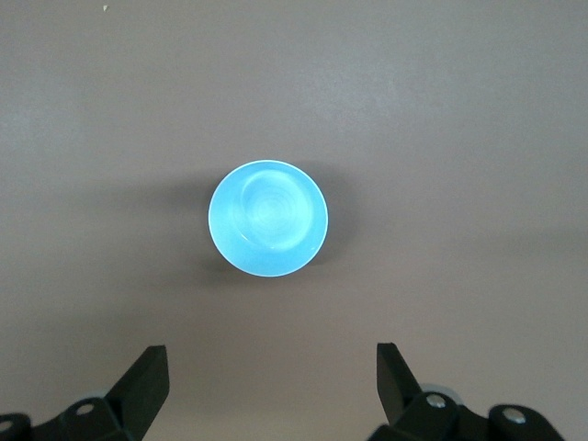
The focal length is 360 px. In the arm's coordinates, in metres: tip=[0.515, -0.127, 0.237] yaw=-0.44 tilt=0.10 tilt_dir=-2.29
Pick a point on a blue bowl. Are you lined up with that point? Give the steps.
Blue bowl: at (268, 218)
Where the gripper would land: (290, 228)
Offset right in the picture ≈ -0.026 m
Offset up in the picture ≈ 0.012 m
Picture right, in the arm's axes = (cos(yaw), sin(yaw)) = (cos(-0.44), sin(-0.44)) = (0.905, -0.426)
Picture up, in the arm's axes = (-sin(yaw), cos(yaw)) = (0.426, 0.905)
Move = offset right * picture right + offset up * picture up = -0.026 * (0.905, -0.426) + 0.012 * (0.426, 0.905) = (-0.018, 0.022) m
Goal = tip + move = (0.515, -0.127) + (-0.018, 0.022) = (0.497, -0.105) m
Length of the move = sqrt((-0.018)^2 + 0.022^2) = 0.028 m
Lined up (within 0.02 m)? 0.028 >= 0.02, so no
